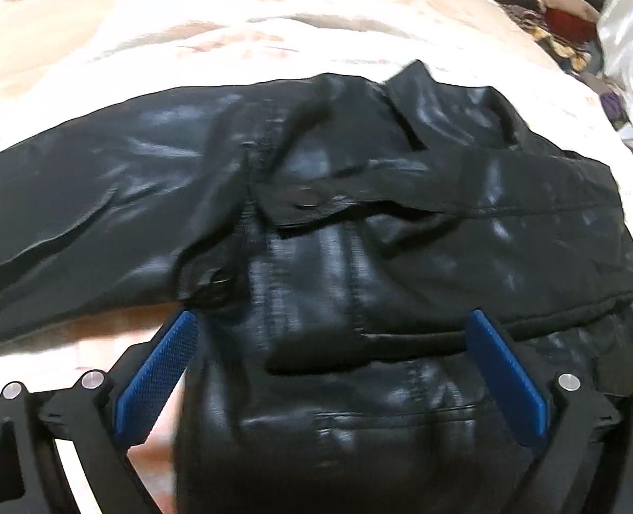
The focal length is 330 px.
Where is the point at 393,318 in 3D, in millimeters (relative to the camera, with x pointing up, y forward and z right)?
(-32, 162, 39)

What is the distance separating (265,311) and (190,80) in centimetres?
23.4

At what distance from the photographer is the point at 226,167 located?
0.594 ft

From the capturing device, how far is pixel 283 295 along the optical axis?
152 mm

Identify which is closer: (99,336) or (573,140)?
(99,336)

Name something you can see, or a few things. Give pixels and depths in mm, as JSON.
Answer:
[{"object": "black leather jacket", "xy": [384, 228], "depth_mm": 180}]

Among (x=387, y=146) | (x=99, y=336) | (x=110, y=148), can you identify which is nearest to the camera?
(x=99, y=336)

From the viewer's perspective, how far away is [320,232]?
169mm

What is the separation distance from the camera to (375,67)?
1.074 ft

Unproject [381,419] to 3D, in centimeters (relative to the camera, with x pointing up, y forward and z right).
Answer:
(-8.3, 15.0, 3.2)

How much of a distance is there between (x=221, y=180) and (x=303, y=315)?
0.09m

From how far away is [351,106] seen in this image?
25.7cm

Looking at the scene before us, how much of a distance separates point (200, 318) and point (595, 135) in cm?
72.2

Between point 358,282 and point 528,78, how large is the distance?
0.64m

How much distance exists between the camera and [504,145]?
0.938 feet

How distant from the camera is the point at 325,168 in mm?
219

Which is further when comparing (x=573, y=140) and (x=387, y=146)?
(x=573, y=140)

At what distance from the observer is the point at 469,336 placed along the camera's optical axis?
105 mm
